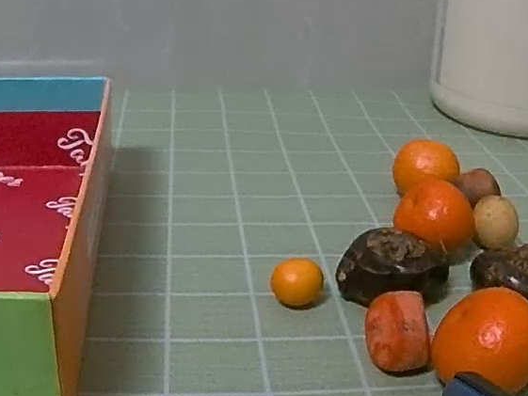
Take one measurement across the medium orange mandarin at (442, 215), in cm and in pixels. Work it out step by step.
Physical size ~ 3.8 cm
Edges: (404, 195), (474, 232)
Size in the image = sqrt((474 - 404)**2 + (232 - 195)**2) = 79 px
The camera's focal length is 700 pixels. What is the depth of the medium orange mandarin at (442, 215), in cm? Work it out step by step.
Depth = focal length * physical size / size in the image = 700 * 3.8 / 79 = 33.7 cm
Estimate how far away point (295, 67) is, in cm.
60.4
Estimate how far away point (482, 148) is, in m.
0.473
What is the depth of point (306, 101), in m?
0.553
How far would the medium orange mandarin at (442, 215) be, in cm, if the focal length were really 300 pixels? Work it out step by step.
Depth = focal length * physical size / size in the image = 300 * 3.8 / 79 = 14.4 cm
